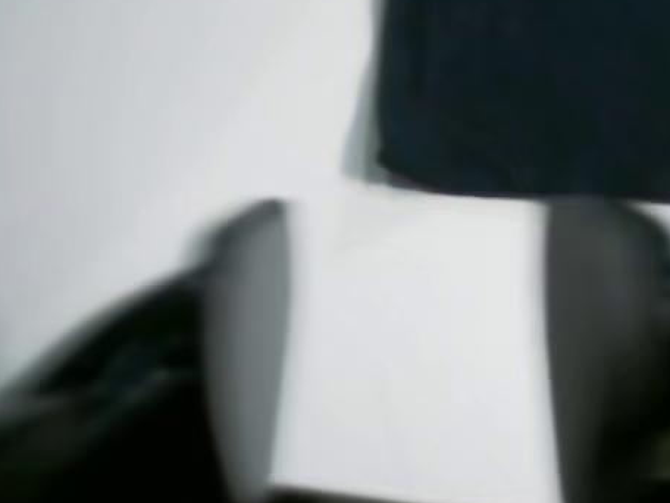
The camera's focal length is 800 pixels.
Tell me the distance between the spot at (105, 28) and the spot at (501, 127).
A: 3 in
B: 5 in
B

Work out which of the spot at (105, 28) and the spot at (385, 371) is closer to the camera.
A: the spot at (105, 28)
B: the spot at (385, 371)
B

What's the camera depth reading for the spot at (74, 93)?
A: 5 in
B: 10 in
B

